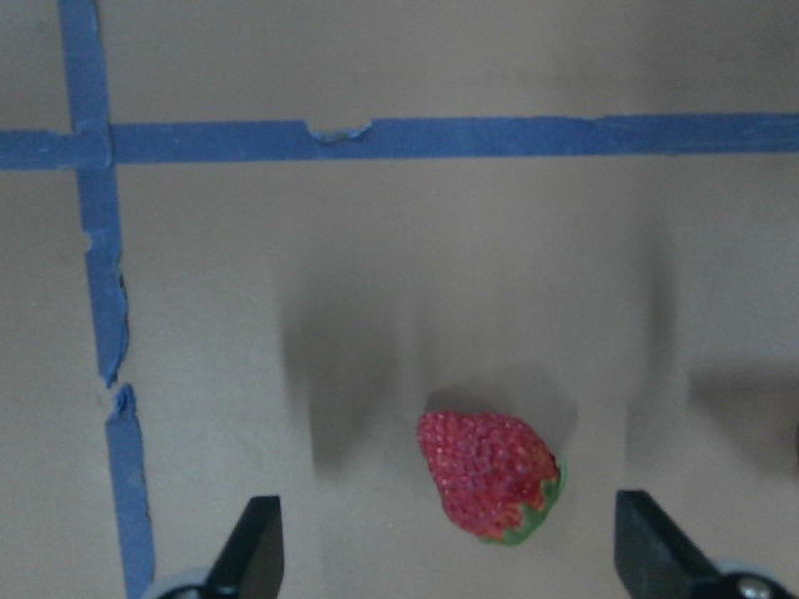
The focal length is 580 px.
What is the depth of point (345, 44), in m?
0.142
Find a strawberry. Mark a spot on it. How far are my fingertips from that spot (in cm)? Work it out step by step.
Where the fingertips would meet: at (445, 510), depth ≈ 16.0 cm
Strawberry: at (497, 477), depth ≈ 14.0 cm
Forward = object depth - fingertip depth = 14.0 - 16.0 = -2.0 cm
Right of the fingertips ≈ 1.1 cm
Down from the fingertips ≈ -1.5 cm
Distance = √(forward² + right² + down²) = √((-2.0)² + 1.1² + (-1.5)²) = 2.7 cm
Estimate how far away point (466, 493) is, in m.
0.141
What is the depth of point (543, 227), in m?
0.151
